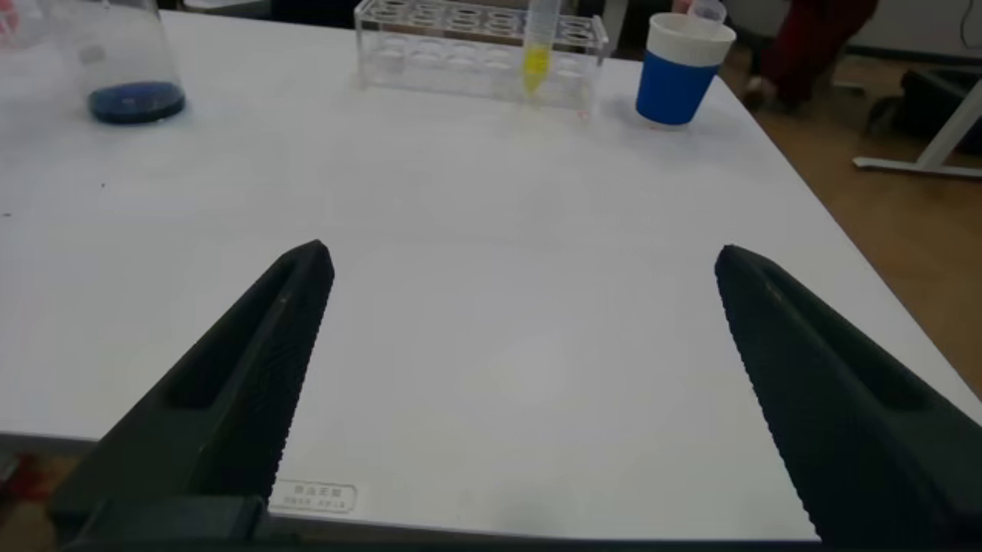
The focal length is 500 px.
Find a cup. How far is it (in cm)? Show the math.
Position in the image: (686, 54)
Edges: (665, 125), (691, 33)
Apparent size = √((691 − 665)² + (125 − 33)²) = 96 px
Physical size ≈ 8.8 cm
Depth = focal length × physical size / apparent size = 500 × 8.8 / 96 = 45.8 cm
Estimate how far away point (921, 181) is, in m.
2.017
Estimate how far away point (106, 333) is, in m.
0.263
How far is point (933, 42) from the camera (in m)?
3.155
